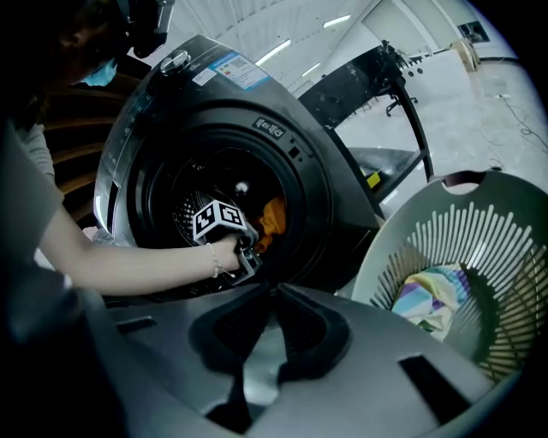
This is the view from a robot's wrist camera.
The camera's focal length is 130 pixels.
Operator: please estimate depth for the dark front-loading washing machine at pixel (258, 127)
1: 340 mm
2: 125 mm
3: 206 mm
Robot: 3
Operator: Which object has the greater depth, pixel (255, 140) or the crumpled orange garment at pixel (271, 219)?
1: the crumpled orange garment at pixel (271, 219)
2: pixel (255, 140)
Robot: 1
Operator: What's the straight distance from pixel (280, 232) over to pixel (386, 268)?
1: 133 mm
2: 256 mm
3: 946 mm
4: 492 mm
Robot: 2
